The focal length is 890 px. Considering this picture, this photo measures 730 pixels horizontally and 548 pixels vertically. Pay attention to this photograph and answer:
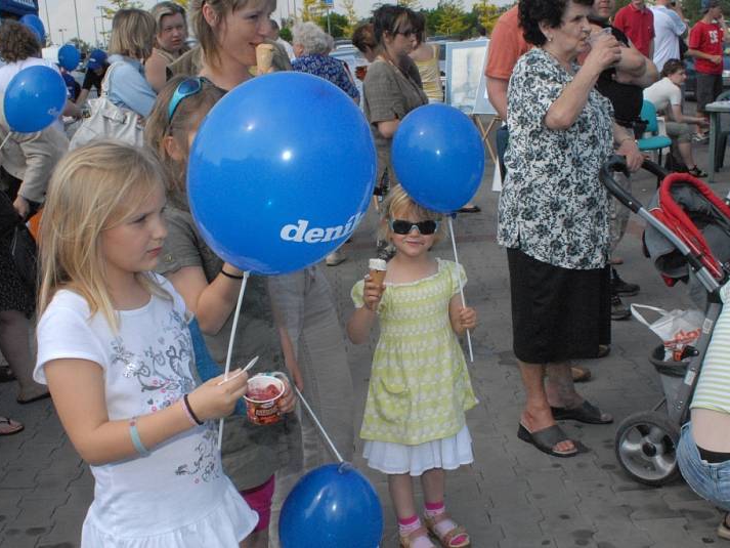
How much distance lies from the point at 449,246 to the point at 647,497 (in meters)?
4.72

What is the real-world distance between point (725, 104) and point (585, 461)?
699cm

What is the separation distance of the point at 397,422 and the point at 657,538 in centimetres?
114

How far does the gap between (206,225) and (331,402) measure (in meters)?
0.94

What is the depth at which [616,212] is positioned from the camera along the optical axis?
5913 mm

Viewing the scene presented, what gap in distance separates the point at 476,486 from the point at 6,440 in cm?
250

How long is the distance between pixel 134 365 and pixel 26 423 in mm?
3233

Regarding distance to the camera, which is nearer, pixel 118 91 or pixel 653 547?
pixel 653 547

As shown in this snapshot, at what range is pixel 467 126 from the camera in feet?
12.7

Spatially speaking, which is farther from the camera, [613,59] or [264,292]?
[613,59]

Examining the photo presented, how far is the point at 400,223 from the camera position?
339 centimetres

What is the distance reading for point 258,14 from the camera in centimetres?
285

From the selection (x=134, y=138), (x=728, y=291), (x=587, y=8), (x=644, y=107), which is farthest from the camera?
(x=644, y=107)

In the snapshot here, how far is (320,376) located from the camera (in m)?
2.81

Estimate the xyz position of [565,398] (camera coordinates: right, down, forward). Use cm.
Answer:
(101, 63, 448)

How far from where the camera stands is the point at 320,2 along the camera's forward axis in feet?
66.2

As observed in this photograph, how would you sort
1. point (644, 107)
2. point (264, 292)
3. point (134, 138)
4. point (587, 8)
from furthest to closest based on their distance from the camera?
point (644, 107), point (134, 138), point (587, 8), point (264, 292)

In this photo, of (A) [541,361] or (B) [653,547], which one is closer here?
(B) [653,547]

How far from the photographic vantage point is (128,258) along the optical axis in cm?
201

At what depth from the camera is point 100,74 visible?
1003 centimetres

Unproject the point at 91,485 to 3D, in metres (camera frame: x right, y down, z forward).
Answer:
(-1.28, 0.99, 4.12)

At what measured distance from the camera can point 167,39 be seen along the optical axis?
6.06 m

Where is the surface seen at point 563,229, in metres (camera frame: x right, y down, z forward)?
(0.88, -0.19, 3.92)
